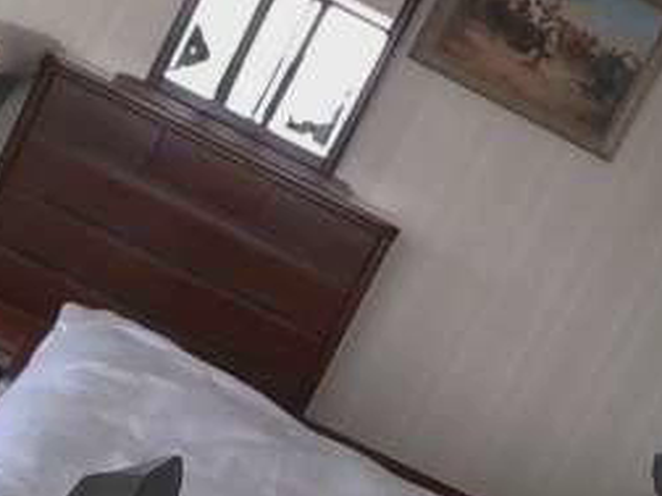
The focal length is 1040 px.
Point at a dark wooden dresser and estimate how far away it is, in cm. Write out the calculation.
Pixel: (177, 232)
Endpoints: (1, 158), (344, 329)
Apparent span = sqrt((344 - 1)**2 + (329 - 158)**2) = 383 px
True span ~ 113.5 cm
Depth = focal length * true span / apparent span = 1040 * 113.5 / 383 = 308.2 cm
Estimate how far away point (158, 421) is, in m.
1.365
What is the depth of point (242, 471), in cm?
133.2
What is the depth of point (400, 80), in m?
3.556
